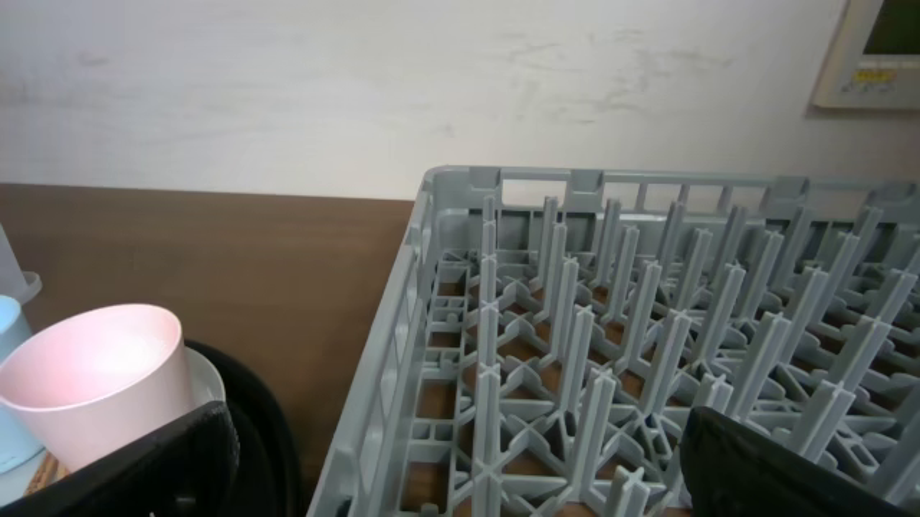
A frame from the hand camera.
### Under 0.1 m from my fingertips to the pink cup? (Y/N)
N

